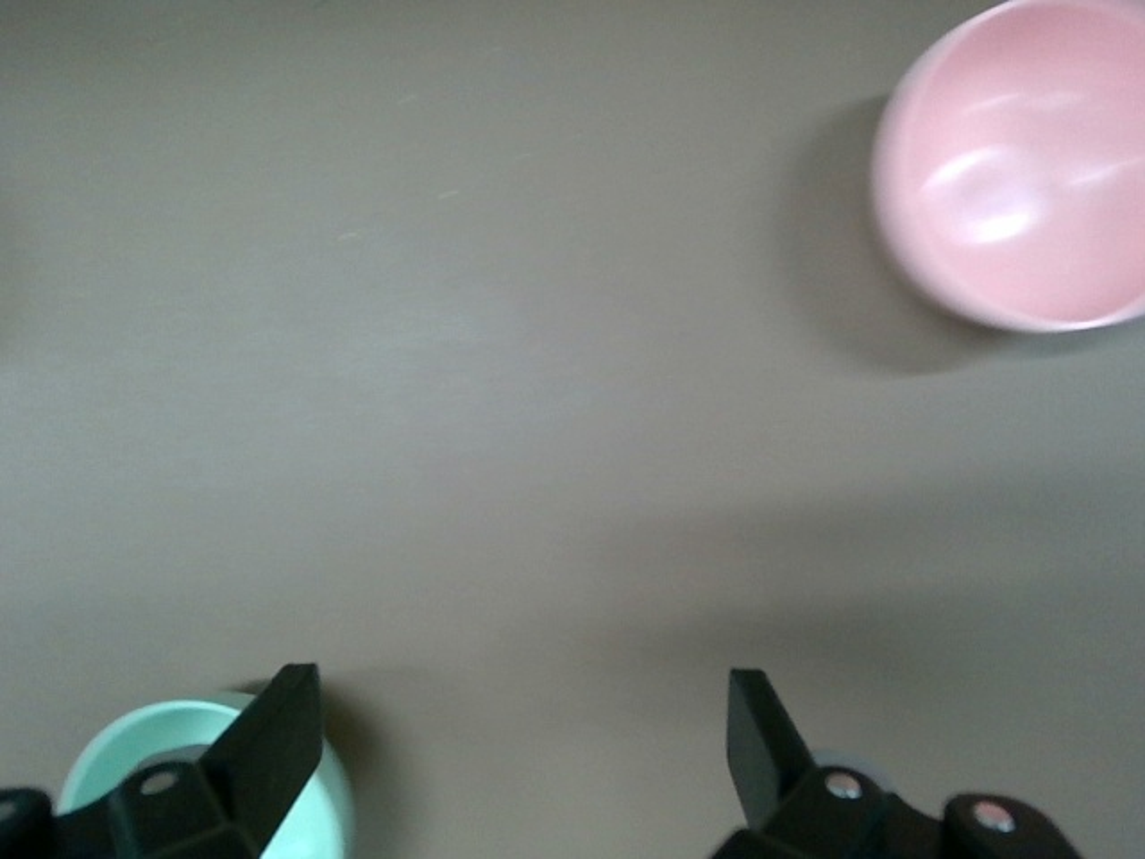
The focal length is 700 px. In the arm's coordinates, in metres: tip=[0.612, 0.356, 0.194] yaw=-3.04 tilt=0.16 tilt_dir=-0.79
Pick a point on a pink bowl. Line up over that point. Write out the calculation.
Pink bowl: pixel (1018, 170)
Spot straight below the gripper: (589, 553)
Offset right in the picture ≈ 0.202 m
Offset up in the picture ≈ 0.180 m
Picture right, in the arm's axes = (cos(yaw), sin(yaw)) = (cos(-3.04), sin(-3.04)) = (-0.995, -0.101)
Picture up, in the arm's axes = (-sin(yaw), cos(yaw)) = (0.101, -0.995)
Move = offset right · picture right + offset up · picture up = 0.202 · (-0.995, -0.101) + 0.180 · (0.101, -0.995) = (-0.183, -0.200) m
Target = tip + move = (0.612, 0.356) + (-0.183, -0.200) = (0.429, 0.156) m
Length of the move = √((-0.183)² + (-0.200)²) = 0.271 m
Lined up already (within 0.02 m)? 0.271 ≥ 0.02, so no
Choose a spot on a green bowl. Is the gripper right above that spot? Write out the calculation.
Green bowl: pixel (133, 743)
Spot straight below the gripper: (589, 553)
Offset right in the picture ≈ -0.215 m
Offset up in the picture ≈ -0.086 m
Picture right, in the arm's axes = (cos(yaw), sin(yaw)) = (cos(-3.04), sin(-3.04)) = (-0.995, -0.101)
Picture up, in the arm's axes = (-sin(yaw), cos(yaw)) = (0.101, -0.995)
Move = offset right · picture right + offset up · picture up = -0.215 · (-0.995, -0.101) + (-0.086) · (0.101, -0.995) = (0.205, 0.107) m
Target = tip + move = (0.612, 0.356) + (0.205, 0.107) = (0.817, 0.463) m
Length of the move = √(0.205² + 0.107²) = 0.231 m
Lined up (within 0.02 m)? 0.231 ≥ 0.02, so no
